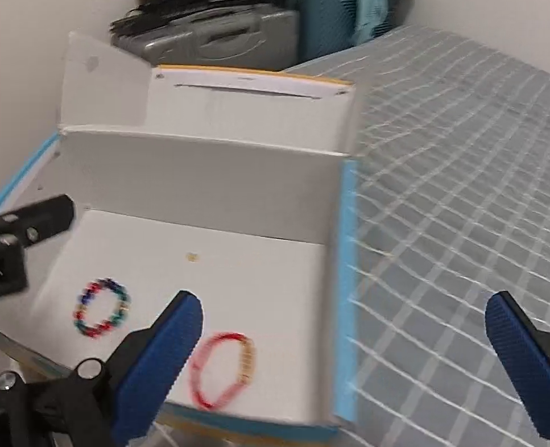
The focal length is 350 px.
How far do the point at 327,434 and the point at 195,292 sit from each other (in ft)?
0.67

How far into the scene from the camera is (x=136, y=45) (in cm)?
62.1

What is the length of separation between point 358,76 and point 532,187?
48.2 cm

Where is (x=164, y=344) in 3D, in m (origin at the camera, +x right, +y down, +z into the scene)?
(-0.032, 0.034, 0.091)

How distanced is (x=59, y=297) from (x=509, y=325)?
0.40 metres

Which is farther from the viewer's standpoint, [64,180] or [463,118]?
[463,118]

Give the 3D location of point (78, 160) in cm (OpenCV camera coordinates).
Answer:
(-24.1, -6.8, 36.9)

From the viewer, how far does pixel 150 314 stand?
0.32m

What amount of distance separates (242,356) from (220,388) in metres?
0.04

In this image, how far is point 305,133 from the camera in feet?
1.73

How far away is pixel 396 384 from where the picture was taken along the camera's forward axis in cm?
26.9

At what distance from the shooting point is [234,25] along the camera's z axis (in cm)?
71.1

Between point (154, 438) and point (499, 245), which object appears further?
point (499, 245)

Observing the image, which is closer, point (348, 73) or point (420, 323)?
point (420, 323)

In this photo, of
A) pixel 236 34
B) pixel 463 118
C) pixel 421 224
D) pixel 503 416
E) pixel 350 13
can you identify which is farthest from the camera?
pixel 350 13

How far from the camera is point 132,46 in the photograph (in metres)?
0.63

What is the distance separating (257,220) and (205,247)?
0.217 feet

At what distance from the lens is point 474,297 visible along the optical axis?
32.8 cm

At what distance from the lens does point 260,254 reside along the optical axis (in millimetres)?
378

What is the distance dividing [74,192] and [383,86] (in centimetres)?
67.3

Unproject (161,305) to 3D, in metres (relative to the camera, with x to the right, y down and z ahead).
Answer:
(-0.115, 0.081, 0.331)

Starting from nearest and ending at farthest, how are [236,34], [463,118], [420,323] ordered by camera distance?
[420,323] < [463,118] < [236,34]

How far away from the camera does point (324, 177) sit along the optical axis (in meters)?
0.33
